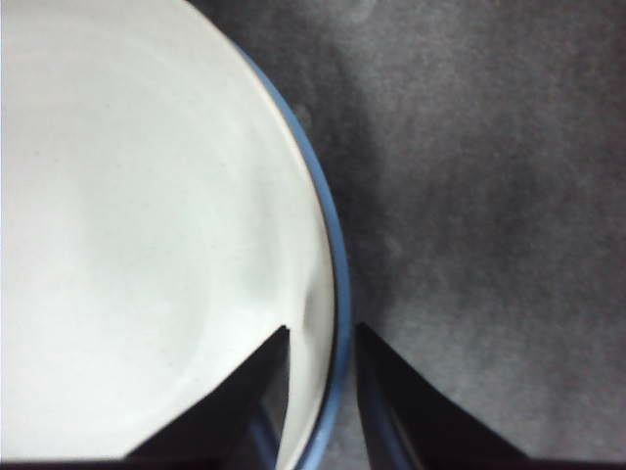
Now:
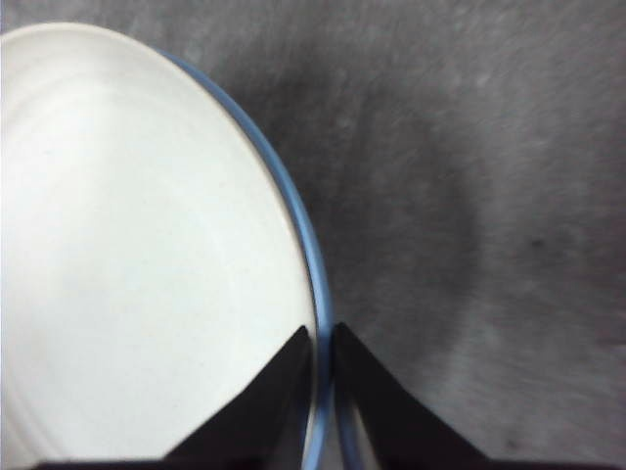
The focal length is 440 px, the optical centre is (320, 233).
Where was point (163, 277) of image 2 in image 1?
out of view
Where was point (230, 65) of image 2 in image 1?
out of view
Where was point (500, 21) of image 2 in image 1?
out of view
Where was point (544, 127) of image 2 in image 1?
out of view
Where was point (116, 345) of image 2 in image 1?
out of view
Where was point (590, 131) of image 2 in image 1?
out of view
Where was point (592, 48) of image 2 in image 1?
out of view
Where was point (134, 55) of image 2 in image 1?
out of view
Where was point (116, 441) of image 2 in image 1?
out of view
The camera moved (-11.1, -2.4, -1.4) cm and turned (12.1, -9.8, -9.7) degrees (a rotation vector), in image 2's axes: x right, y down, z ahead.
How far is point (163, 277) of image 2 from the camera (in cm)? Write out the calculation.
In image 1: out of view, so can't triangulate
Depth ≈ 15.4 cm
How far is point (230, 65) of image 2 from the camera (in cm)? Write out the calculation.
In image 1: out of view, so can't triangulate
Depth ≈ 27.8 cm
